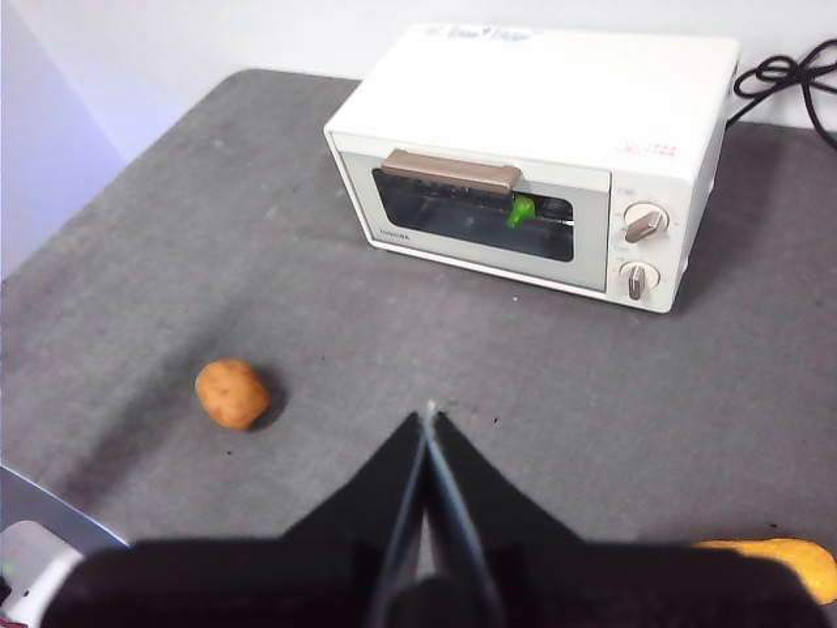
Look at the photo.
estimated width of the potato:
0.082 metres
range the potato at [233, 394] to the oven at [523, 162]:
0.365 metres
